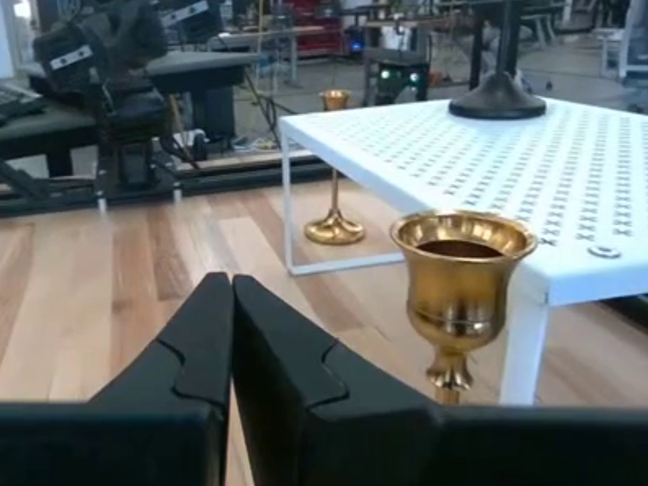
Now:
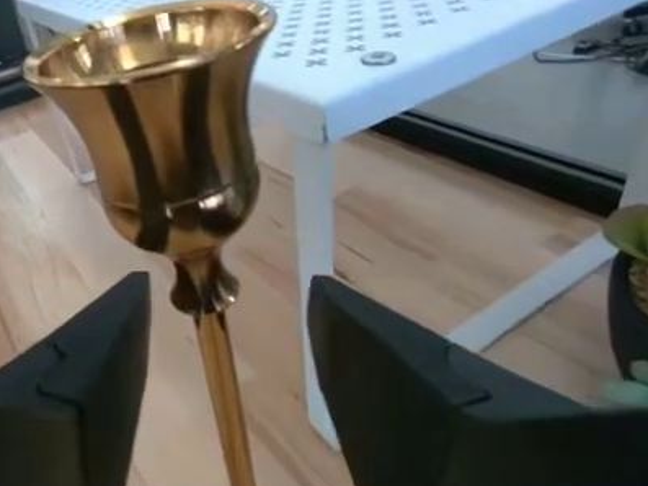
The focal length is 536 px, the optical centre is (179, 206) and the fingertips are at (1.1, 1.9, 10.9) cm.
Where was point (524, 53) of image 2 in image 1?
out of view
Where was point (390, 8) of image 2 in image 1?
[626, 206]
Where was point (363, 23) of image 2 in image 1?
[596, 215]
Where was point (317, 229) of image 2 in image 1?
[523, 367]
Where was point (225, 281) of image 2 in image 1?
[466, 375]
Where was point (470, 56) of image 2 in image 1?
out of view
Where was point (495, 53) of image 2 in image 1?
out of view
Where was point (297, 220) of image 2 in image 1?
[507, 354]
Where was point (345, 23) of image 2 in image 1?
[579, 211]
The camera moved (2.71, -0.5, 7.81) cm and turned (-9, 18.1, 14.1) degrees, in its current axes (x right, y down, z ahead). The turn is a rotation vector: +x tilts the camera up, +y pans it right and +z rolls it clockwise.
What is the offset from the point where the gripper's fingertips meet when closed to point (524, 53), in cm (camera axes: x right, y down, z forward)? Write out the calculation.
Match in image 1: out of view, so can't triangulate
Estimated depth ≈ 16.6 cm
Right of the camera = (x − centre x) × depth ÷ focal length = (524 − 179) × 16.6 ÷ 536 = 10.7 cm
Down from the camera = (y − centre y) × depth ÷ focal length = (53 − 206) × 16.6 ÷ 536 = -4.7 cm
From the fingertips = (right, down, depth) − fingertips = (10.7, -4.7, 16.6) − (1.1, 1.9, 10.9) = (9.6, -6.6, 5.7) cm
Between the fingers? no
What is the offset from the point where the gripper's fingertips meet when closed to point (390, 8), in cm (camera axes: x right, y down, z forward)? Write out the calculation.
Match in image 1: (626, 206)
Lens distortion: small
Corrected for the turn = (626, 206) rotated by (9, -18.1, -14.1) degrees = (380, 54)
Disparity in y = 54 − 8 = 46 px
Pixels from centre = 54 − 206 = -152 px
Depth = (focal length × move down − pixels from centre × move ahead) ÷ disparity = (536 × (-0.5) − (-152) × 7.81) ÷ 46 = (-268 − (-1187.12)) ÷ 46 = 919.12 ÷ 46 = 20.0 cm
Right of the camera = (x − centre x) × depth ÷ focal length = (390 − 179) × 20.0 ÷ 536 = 7.9 cm
Down from the camera = (y − centre y) × depth ÷ focal length = (8 − 206) × 20.0 ÷ 536 = -7.4 cm
From the fingertips = (right, down, depth) − fingertips = (7.9, -7.4, 20.0) − (1.1, 1.9, 10.9) = (6.8, -9.3, 9.1) cm
Between the fingers? no
